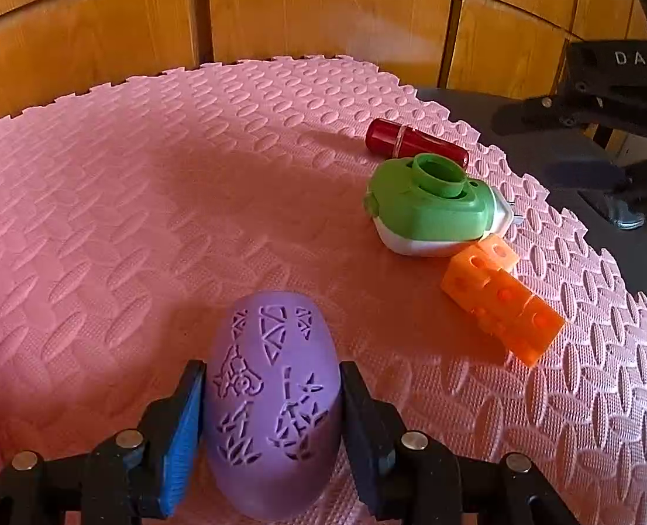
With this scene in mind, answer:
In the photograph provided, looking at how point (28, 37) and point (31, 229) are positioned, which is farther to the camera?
point (28, 37)

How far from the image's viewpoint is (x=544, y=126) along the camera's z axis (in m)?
0.144

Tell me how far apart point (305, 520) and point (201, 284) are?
4.15 inches

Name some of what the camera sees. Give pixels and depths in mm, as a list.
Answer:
- purple egg (273, 407): 89 mm

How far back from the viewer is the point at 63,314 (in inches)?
5.06

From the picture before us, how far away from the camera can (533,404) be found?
0.417 ft

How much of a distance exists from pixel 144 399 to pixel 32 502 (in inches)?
2.82

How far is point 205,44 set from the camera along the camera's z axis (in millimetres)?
363

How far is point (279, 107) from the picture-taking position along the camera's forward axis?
0.947 feet

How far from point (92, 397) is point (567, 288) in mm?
245

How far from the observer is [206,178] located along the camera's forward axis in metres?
0.207

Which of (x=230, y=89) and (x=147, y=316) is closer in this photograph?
(x=147, y=316)

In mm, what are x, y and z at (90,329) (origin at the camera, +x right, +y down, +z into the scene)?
(-96, 28, 126)

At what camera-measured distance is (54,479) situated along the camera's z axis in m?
0.052

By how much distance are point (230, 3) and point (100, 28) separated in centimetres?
15.4

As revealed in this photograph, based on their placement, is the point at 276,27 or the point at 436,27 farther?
the point at 436,27

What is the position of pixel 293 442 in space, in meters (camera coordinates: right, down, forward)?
(-0.006, 0.046, 0.084)

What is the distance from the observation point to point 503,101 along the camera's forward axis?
1.678 feet
